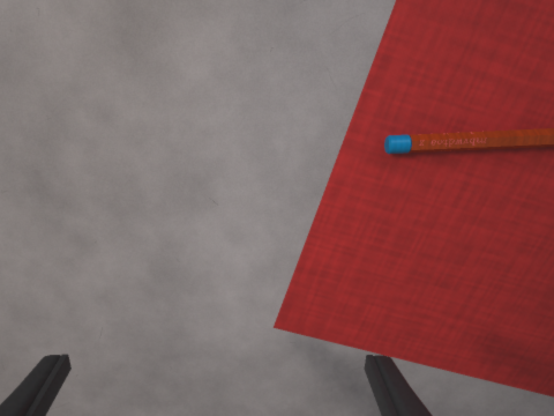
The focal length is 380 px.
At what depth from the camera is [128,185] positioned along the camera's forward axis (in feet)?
0.779

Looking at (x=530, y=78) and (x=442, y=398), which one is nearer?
(x=530, y=78)

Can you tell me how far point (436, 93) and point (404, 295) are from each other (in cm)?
13.7

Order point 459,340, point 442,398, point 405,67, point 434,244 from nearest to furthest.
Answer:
point 405,67
point 434,244
point 459,340
point 442,398

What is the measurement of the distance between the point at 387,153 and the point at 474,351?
17.6cm

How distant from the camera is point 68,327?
27.7 cm

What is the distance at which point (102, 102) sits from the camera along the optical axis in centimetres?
21.7

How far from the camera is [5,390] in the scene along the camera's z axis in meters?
0.299

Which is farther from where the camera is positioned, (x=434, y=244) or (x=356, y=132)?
(x=434, y=244)

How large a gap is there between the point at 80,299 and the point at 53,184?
90mm

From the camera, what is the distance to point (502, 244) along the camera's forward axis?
264 millimetres

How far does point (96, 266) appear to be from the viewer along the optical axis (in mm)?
259

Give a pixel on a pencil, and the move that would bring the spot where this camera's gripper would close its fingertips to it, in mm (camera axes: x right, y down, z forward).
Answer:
[491, 140], offset (143, -95, 86)

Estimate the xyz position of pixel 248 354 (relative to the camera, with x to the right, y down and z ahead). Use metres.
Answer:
(-0.022, 0.113, 0.293)

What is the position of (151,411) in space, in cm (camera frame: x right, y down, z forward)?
(-10.6, 17.2, 31.3)

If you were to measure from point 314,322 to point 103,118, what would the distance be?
0.659 ft

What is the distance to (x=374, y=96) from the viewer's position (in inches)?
8.82

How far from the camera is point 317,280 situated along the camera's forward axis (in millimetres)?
269
